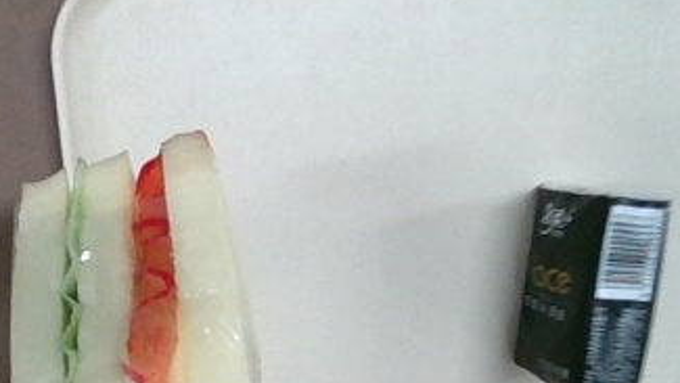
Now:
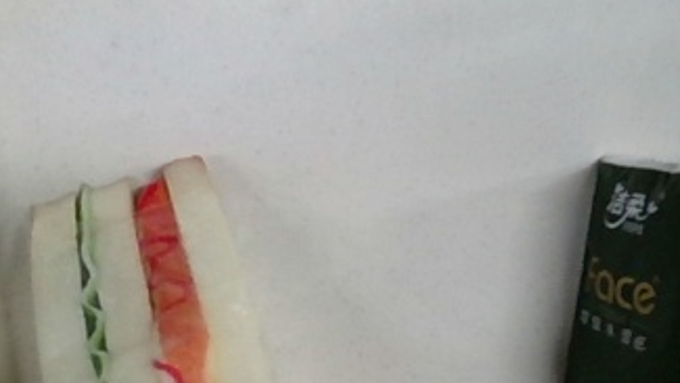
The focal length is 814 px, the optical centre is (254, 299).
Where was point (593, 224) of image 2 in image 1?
[534, 233]
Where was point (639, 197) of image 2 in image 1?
[561, 212]
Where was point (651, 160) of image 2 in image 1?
[573, 186]
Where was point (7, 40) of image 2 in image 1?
[119, 97]
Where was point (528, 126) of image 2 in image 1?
[486, 161]
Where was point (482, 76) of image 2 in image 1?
[452, 125]
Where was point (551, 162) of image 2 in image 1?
[503, 187]
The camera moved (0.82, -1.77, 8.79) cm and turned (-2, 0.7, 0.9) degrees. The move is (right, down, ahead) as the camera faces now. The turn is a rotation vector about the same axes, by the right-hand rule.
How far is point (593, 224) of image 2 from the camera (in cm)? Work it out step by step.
Same point in image 1: (534, 233)
Lens distortion: small
With the camera's turn undone = (534, 233) rotated by (2, -0.7, -0.9) degrees = (523, 200)
Disparity in x = 523 - 593 = -70 px
Pixels from centre = 523 - 254 = 269 px
Depth = (focal length * move right - pixels from centre * move ahead) / disparity = (814 * 0.82 - 269 * 8.79) / (-70) = (667.48 - 2364.51) / (-70) = -1697.03 / (-70) = 24.2 cm
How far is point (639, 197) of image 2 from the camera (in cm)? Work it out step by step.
Same point in image 1: (561, 212)
Lens distortion: small
With the camera's turn undone = (561, 212) rotated by (2, -0.7, -0.9) degrees = (549, 179)
Disparity in x = 549 - 639 = -90 px
Pixels from centre = 549 - 254 = 295 px
Depth = (focal length * move right - pixels from centre * move ahead) / disparity = (814 * 0.82 - 295 * 8.79) / (-90) = (667.48 - 2593.05) / (-90) = -1925.57 / (-90) = 21.4 cm
